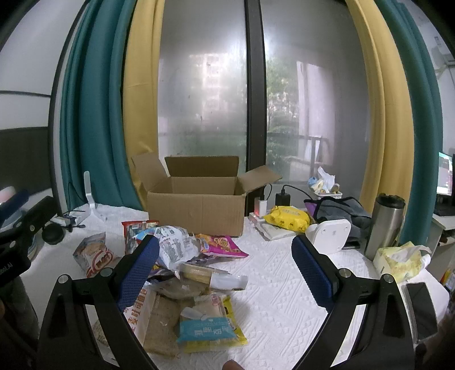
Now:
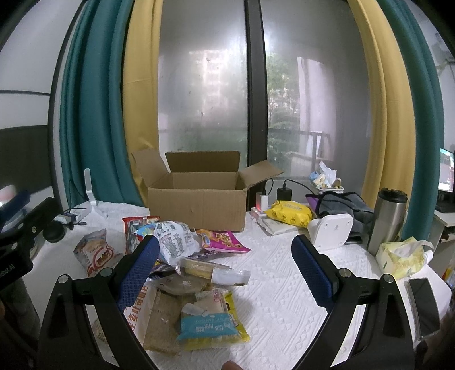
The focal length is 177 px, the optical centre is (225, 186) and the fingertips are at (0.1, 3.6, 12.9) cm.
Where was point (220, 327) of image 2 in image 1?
[219, 330]
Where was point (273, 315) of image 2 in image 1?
[270, 319]
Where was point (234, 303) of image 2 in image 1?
[232, 307]
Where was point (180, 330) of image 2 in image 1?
[179, 333]
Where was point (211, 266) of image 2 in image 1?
[210, 271]
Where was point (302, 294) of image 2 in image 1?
[299, 298]
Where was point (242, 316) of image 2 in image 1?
[240, 320]
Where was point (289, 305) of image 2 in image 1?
[287, 309]
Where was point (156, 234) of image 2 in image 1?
[156, 237]
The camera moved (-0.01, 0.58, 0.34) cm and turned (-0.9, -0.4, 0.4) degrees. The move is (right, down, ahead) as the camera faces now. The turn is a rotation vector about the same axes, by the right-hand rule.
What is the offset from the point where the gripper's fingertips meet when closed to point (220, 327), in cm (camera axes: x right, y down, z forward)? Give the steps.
In image 1: (219, 330)
Lens distortion: too large to triangulate
Estimated depth ≈ 16.2 cm
Right of the camera ≈ -0.5 cm
Down from the camera ≈ 16.9 cm
Offset = (right, down, depth) - fingertips = (-0.5, 16.9, 16.2) - (0.1, 3.6, 12.9) = (-0.6, 13.3, 3.3) cm
Is that point where the fingertips would close? no
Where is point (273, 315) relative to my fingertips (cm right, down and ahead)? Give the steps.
In image 1: (270, 319)
Lens distortion: too large to triangulate
Estimated depth ≈ 21.4 cm
Right of the camera ≈ 7.5 cm
Down from the camera ≈ 20.3 cm
Offset = (right, down, depth) - fingertips = (7.5, 20.3, 21.4) - (0.1, 3.6, 12.9) = (7.4, 16.7, 8.5) cm
Is that point where the fingertips would close? no
